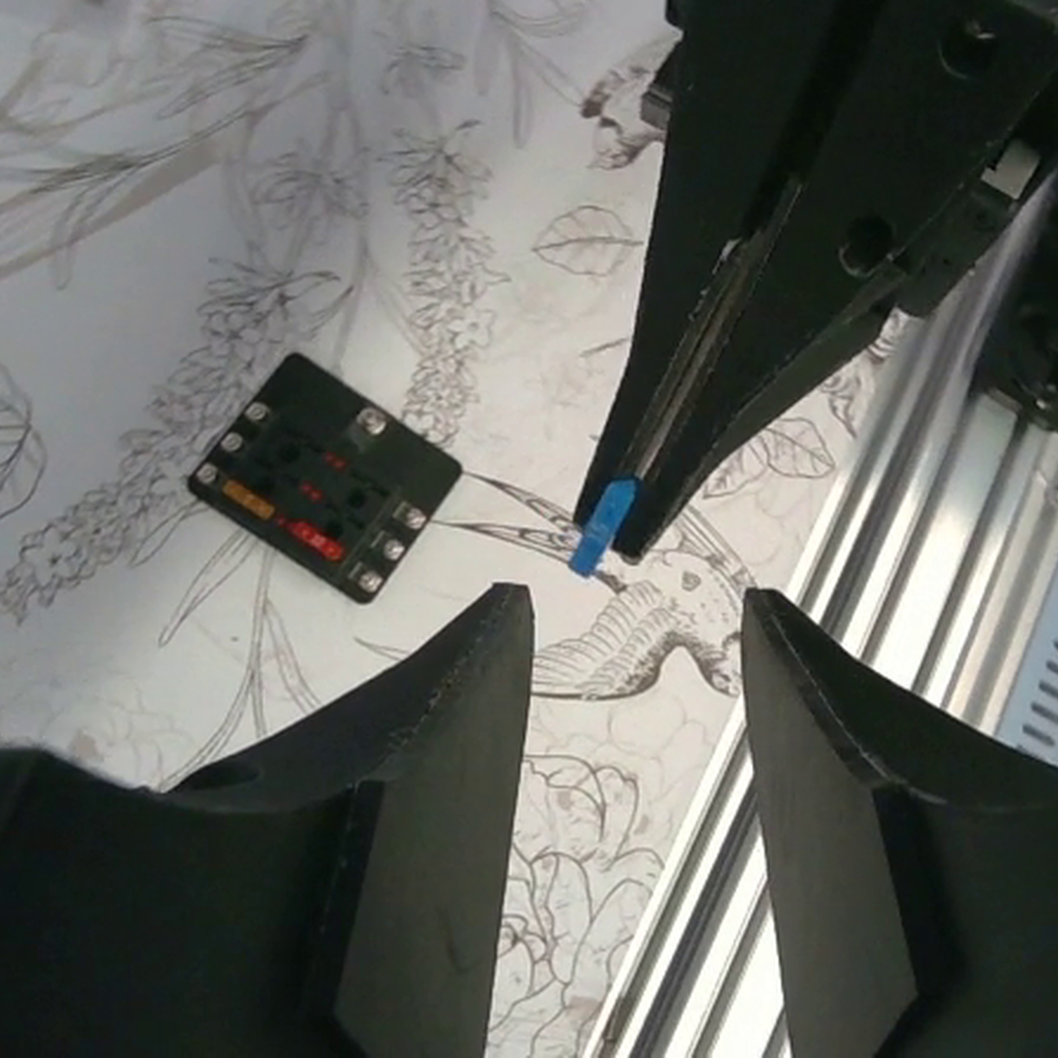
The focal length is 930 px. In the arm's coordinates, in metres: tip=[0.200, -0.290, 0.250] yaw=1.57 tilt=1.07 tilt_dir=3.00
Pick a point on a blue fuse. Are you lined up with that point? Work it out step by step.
Blue fuse: pixel (621, 495)
Where the gripper would land, going straight down: (488, 638)
Offset right in the picture ≈ 0.006 m
Offset up in the picture ≈ 0.021 m
Picture right, in the arm's axes = (cos(yaw), sin(yaw)) = (cos(1.57), sin(1.57)) = (0.001, 1.000)
Picture up, in the arm's axes = (-sin(yaw), cos(yaw)) = (-1.000, 0.001)
Move = offset right × picture right + offset up × picture up = 0.006 × (0.001, 1.000) + 0.021 × (-1.000, 0.001) = (-0.021, 0.006) m
Goal = tip + move = (0.200, -0.290) + (-0.021, 0.006) = (0.179, -0.284) m
Distance to move = √((-0.021)² + 0.006²) = 0.022 m
Lined up (within 0.02 m)? 0.022 ≥ 0.02, so no
